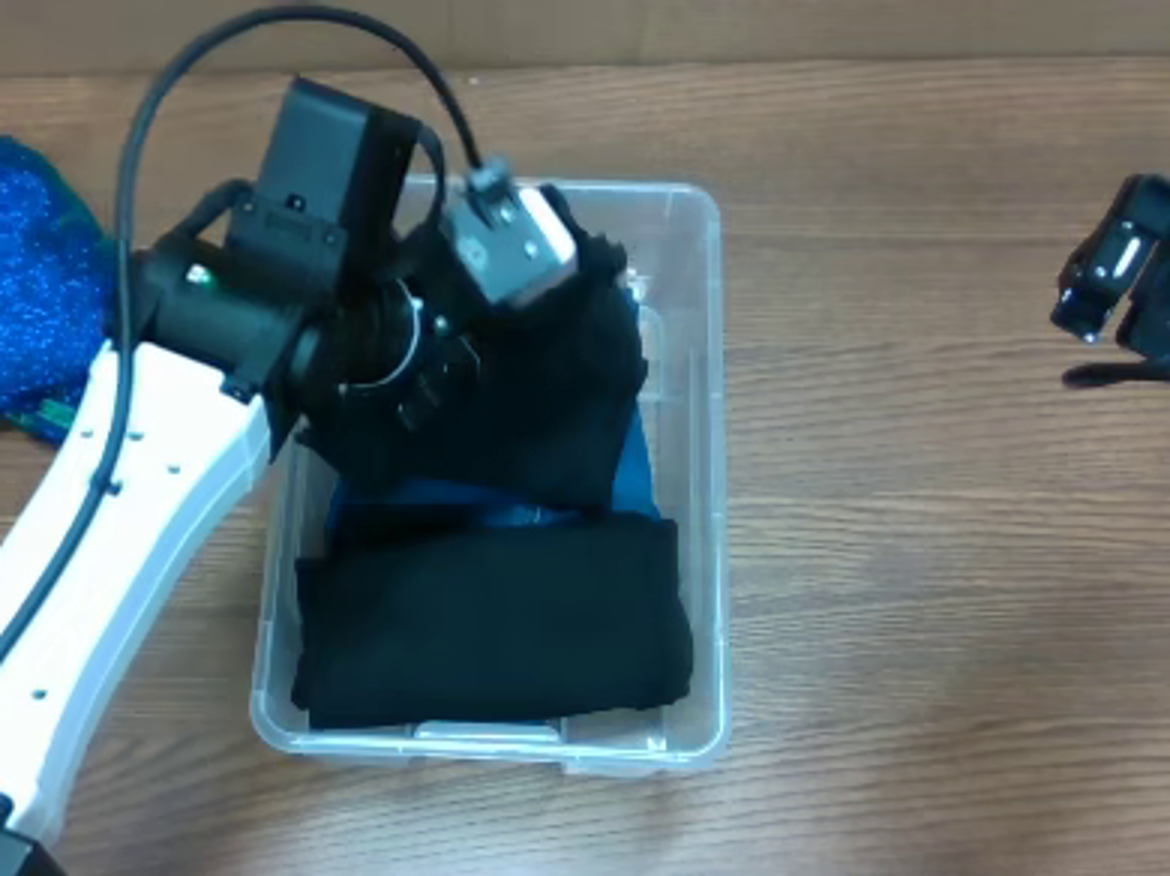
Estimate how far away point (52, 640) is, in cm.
44.6
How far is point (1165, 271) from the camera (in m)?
0.54
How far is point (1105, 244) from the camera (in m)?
0.56
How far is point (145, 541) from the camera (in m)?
0.47
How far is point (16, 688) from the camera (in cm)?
43.7
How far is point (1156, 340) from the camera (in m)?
0.54
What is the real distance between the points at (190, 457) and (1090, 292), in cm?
37.4
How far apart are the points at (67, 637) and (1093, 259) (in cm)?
42.9
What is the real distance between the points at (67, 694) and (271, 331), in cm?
15.2
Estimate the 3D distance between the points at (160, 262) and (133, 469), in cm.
9.0
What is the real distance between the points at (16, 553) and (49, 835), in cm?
9.4
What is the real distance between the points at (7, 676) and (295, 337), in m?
0.16
